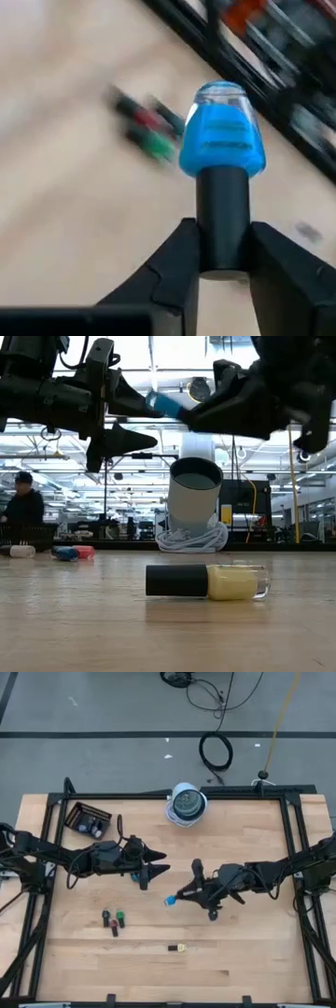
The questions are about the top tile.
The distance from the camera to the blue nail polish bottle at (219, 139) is 10.5 cm.
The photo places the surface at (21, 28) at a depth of 34.4 cm.
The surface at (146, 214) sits 29.5 cm from the camera.
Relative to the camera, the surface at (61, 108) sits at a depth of 31.1 cm.
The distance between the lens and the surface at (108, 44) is 41.5 cm.
